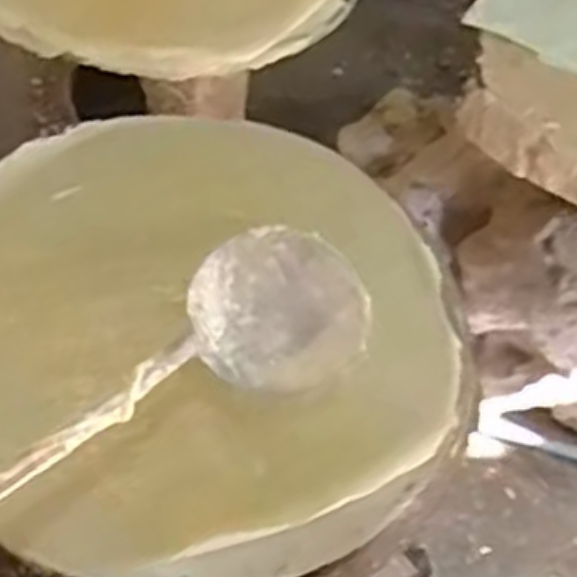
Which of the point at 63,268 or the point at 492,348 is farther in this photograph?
the point at 492,348

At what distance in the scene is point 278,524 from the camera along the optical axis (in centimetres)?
59.7

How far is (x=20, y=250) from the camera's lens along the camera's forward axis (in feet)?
2.30

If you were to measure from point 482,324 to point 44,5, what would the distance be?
852 millimetres

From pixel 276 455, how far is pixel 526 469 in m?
1.09

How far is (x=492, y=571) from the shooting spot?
4.903 feet

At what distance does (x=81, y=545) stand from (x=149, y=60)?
18.15 inches

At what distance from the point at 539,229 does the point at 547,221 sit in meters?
0.03

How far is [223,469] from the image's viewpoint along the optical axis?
0.62 m

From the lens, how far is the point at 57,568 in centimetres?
57.3

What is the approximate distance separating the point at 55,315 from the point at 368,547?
0.26 metres

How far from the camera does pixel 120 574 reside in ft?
1.88

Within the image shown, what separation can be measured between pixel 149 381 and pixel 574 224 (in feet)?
3.12

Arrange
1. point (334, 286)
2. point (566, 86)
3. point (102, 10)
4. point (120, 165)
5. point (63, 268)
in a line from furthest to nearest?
point (566, 86) > point (102, 10) > point (120, 165) > point (63, 268) > point (334, 286)

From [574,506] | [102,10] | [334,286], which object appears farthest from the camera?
[574,506]

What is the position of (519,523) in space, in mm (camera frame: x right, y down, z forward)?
(362, 368, 1566)

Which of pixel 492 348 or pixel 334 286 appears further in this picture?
pixel 492 348

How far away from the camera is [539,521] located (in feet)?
5.17

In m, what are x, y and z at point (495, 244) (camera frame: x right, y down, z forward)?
(0.294, -0.063, 1.416)

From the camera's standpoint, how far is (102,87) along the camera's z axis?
3.348 ft

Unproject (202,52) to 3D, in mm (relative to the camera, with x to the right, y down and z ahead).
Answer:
(-78, -213, 877)

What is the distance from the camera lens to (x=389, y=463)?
2.074ft
